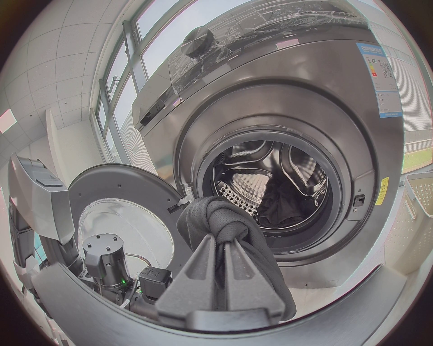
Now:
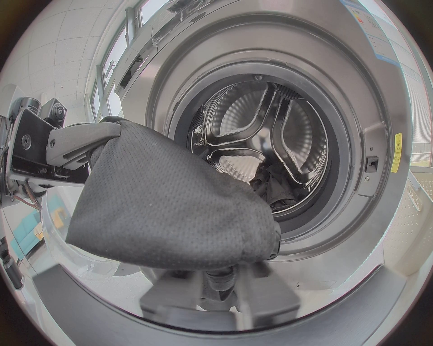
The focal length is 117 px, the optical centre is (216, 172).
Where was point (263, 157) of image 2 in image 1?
[273, 175]
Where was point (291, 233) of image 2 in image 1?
[299, 245]
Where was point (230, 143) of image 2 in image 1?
[242, 163]
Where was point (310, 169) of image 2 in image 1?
[316, 181]
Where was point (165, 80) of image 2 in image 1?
[191, 130]
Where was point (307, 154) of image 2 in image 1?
[312, 169]
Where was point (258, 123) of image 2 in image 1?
[267, 147]
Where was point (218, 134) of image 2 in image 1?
[231, 155]
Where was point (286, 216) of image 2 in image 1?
[295, 231]
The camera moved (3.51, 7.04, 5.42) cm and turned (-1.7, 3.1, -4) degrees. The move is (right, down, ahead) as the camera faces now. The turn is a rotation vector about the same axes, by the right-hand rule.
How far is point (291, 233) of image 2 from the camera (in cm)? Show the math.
In image 1: (299, 245)
Lens distortion: too large to triangulate
Depth by eye ≈ 18.1 cm
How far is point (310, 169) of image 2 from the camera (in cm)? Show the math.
In image 1: (316, 181)
Lens distortion: too large to triangulate
Depth by eye ≈ 37.6 cm
